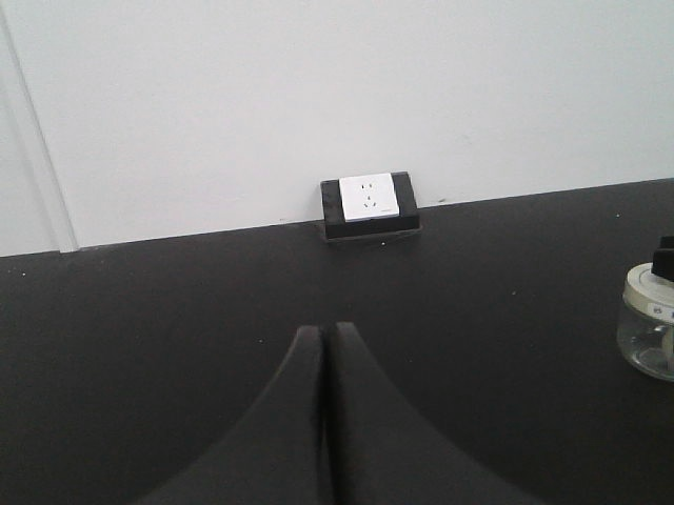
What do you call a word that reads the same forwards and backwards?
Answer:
A palindrome
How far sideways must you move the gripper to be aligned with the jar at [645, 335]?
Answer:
265 millimeters to the right.
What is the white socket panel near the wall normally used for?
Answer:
It is used to plug in electrical devices so they get power.
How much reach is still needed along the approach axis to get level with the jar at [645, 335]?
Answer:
257 millimeters.
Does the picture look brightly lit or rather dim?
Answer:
Rather dim
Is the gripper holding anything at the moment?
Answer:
No, nothing visible
